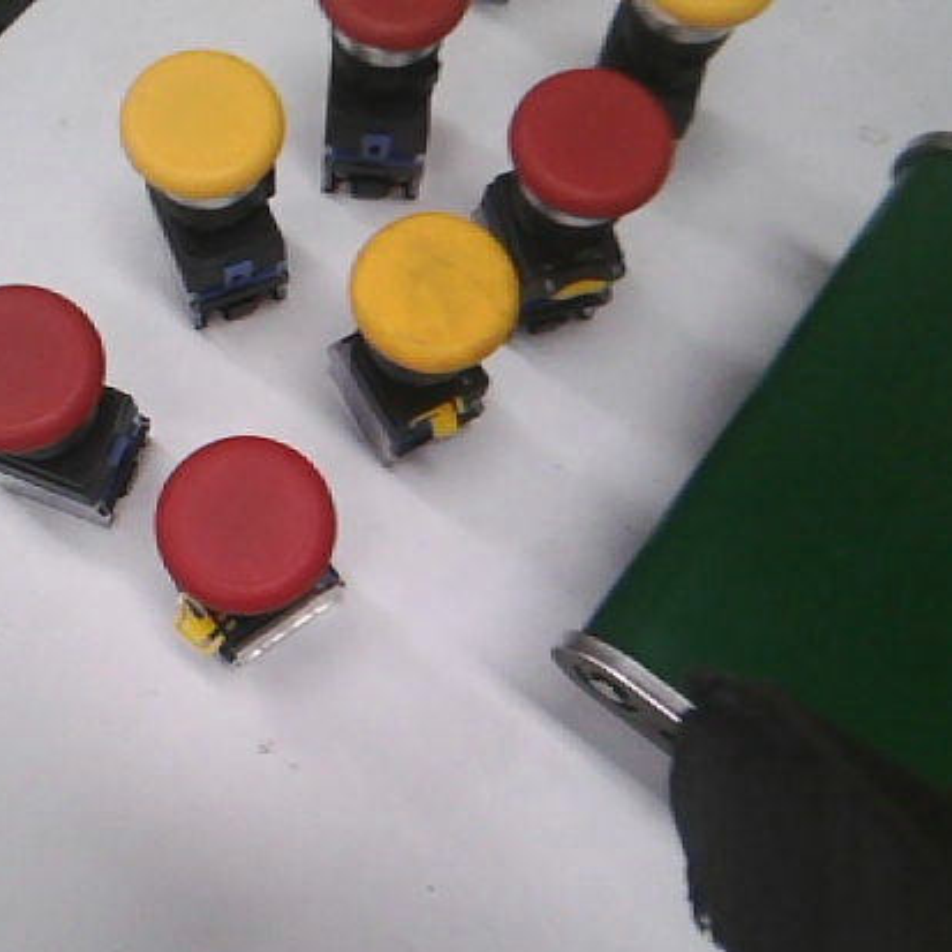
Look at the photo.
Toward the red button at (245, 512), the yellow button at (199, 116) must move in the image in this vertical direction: down.
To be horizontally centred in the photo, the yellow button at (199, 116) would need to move right.
